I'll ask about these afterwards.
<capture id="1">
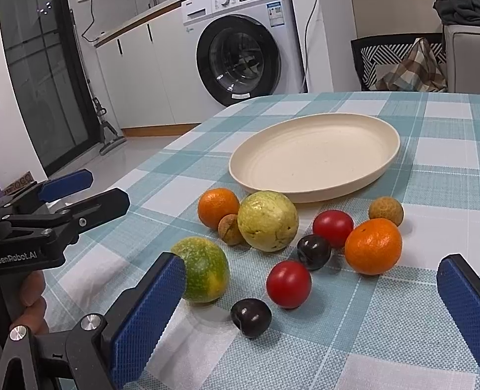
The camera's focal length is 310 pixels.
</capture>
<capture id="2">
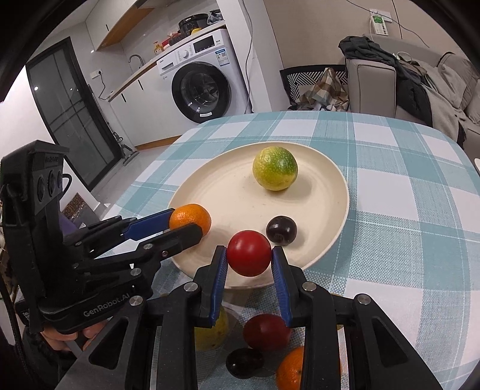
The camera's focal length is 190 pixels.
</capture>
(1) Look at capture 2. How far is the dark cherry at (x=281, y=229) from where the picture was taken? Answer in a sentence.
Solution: I'd say 14.8 centimetres.
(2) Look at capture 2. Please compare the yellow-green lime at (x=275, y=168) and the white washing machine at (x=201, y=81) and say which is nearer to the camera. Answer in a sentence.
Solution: Pretty sure it's the yellow-green lime.
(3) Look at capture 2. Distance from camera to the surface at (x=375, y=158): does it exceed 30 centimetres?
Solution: no
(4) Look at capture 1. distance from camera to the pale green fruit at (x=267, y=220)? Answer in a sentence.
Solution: I'd estimate 21.8 centimetres.
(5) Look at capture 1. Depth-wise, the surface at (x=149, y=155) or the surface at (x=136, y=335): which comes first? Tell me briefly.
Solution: The surface at (x=136, y=335), by the look of it.
